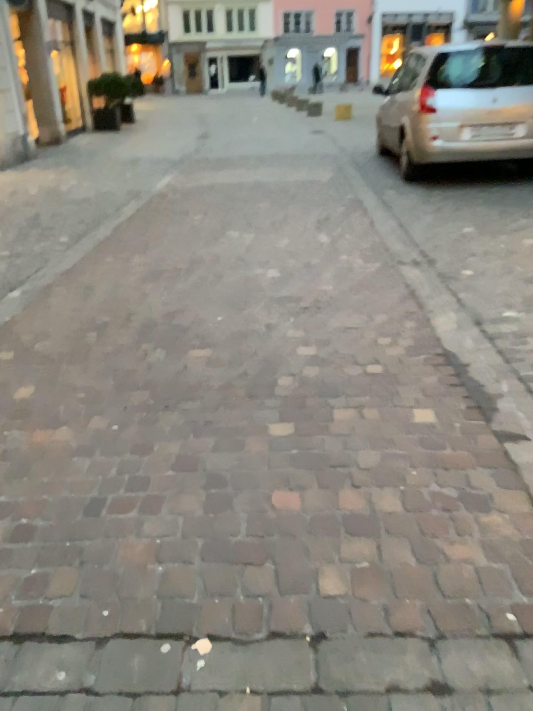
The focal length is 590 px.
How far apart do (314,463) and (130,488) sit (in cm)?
66

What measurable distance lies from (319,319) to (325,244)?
1.48m

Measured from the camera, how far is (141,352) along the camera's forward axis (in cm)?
314

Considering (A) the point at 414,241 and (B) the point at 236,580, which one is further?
(A) the point at 414,241

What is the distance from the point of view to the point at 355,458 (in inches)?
86.3

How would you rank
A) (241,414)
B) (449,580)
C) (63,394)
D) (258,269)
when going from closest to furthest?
(449,580) → (241,414) → (63,394) → (258,269)

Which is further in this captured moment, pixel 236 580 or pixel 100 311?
pixel 100 311

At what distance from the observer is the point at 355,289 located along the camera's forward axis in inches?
156

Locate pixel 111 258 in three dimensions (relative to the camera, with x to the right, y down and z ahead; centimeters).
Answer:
(-126, -73, 481)

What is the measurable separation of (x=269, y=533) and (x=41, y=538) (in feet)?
2.36

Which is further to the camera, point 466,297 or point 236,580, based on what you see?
point 466,297

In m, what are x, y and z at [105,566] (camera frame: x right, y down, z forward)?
(-0.47, 0.64, 1.73)

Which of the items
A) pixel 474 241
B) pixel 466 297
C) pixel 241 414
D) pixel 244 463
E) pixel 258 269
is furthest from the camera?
pixel 474 241

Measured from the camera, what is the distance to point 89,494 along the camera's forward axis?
6.73 feet

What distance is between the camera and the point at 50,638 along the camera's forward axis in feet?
4.98

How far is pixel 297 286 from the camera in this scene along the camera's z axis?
4039mm

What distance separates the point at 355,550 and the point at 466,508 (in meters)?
0.42

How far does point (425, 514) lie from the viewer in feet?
6.19

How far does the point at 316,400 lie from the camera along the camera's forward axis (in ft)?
8.54

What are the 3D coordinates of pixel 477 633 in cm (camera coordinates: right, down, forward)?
(53, 72, 149)

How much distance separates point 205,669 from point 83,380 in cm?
176

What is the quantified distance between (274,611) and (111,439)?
3.57ft

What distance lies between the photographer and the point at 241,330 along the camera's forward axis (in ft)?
11.1
